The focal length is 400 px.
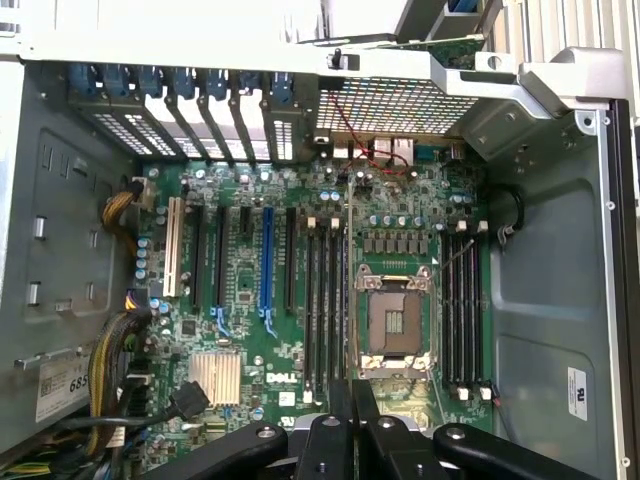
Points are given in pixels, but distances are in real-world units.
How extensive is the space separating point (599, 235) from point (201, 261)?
29.6cm

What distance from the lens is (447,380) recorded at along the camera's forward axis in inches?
13.94

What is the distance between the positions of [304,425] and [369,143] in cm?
29.4

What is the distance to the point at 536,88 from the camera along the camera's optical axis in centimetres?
23.7

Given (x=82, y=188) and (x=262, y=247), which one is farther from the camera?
(x=262, y=247)

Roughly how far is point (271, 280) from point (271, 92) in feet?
0.526

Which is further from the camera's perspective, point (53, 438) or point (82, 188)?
point (53, 438)

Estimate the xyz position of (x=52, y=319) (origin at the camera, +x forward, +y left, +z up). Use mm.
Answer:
(243, 166, -47)

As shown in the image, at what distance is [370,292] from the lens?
14.15 inches

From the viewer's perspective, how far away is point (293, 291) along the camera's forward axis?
0.352 metres

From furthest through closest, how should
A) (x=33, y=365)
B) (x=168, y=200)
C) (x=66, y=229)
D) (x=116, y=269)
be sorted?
(x=168, y=200) > (x=116, y=269) > (x=66, y=229) > (x=33, y=365)

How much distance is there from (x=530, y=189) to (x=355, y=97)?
159mm

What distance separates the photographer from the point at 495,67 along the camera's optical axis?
24.4 centimetres

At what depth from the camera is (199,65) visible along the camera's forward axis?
21.4cm

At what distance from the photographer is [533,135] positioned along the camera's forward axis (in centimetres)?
26.6

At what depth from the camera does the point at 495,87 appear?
0.793ft

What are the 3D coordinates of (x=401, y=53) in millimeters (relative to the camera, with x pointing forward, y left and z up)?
(222, -47, 109)

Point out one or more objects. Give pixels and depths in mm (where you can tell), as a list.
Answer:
- CPU socket [395, 320]: 359 mm
- ram [350, 290]
